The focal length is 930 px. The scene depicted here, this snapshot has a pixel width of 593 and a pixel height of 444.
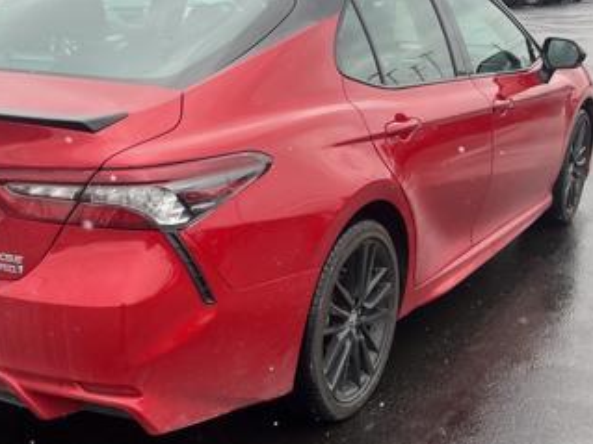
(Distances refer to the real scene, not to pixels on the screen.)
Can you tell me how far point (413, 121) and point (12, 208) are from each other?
1642 millimetres

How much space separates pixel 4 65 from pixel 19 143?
785 mm

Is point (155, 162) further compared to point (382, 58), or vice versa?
point (382, 58)

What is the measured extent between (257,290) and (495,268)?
281cm

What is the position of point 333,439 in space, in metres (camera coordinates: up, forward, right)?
(-0.78, 3.34, 0.13)

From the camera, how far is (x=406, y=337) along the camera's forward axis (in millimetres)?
4268

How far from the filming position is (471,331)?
14.3 feet

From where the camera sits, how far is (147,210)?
2.44 meters

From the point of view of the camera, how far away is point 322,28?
3.26 metres

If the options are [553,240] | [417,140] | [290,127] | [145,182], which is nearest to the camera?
[145,182]

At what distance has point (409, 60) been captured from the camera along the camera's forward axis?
3.80 meters

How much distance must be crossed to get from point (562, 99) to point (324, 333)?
276 centimetres

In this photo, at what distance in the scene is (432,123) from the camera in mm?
3667

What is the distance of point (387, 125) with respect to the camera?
3.38 m

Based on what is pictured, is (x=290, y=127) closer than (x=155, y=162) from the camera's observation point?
No

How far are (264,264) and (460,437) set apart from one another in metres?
1.15

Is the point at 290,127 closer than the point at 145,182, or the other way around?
the point at 145,182

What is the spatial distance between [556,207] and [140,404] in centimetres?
397

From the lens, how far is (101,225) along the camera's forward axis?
2.44 m

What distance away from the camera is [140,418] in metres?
2.53

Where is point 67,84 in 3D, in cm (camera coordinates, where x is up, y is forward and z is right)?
(43, 285, -71)

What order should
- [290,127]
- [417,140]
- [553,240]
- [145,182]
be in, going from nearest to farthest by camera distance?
[145,182] → [290,127] → [417,140] → [553,240]

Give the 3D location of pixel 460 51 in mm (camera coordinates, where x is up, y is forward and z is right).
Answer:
(751, 4200, 712)
